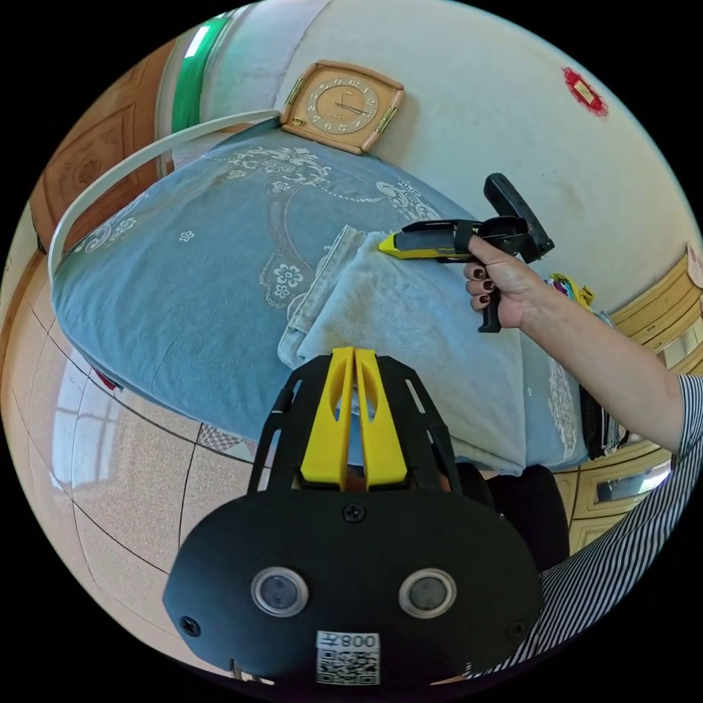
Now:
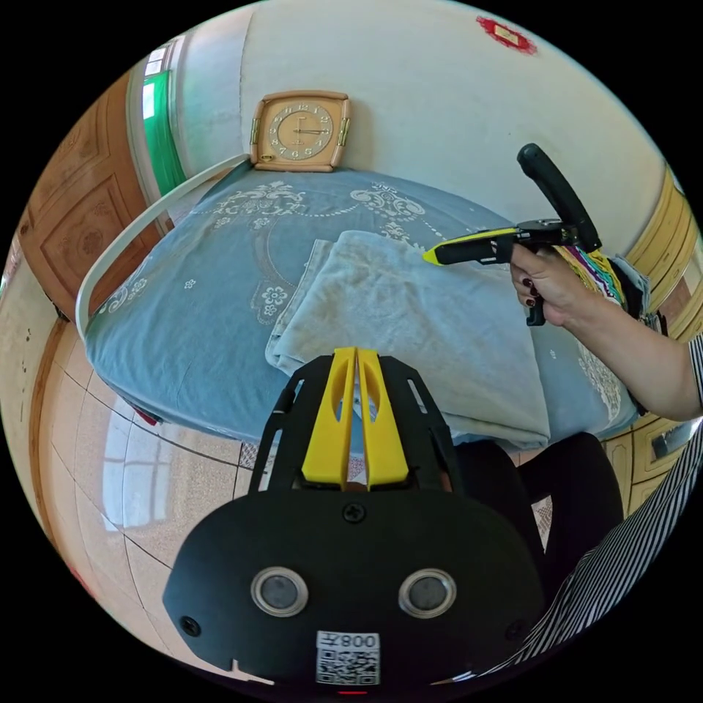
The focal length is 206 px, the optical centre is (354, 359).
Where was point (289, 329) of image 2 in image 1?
[318, 328]
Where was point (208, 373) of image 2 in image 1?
[197, 355]
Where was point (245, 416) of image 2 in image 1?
[241, 416]
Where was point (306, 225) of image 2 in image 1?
[329, 203]
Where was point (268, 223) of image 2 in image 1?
[288, 189]
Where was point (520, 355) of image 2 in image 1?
[512, 392]
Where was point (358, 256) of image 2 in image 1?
[388, 260]
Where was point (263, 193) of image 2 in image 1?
[287, 156]
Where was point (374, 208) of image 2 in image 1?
[398, 206]
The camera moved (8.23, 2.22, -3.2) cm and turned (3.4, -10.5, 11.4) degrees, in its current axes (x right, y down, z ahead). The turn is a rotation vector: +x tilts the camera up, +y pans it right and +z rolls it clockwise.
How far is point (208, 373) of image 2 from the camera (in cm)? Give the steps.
In image 1: (197, 355)
Lens distortion: too large to triangulate
Depth by eye ≈ 28.4 cm
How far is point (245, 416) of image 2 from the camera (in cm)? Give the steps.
In image 1: (241, 416)
Lens distortion: too large to triangulate
Depth by eye ≈ 27.7 cm
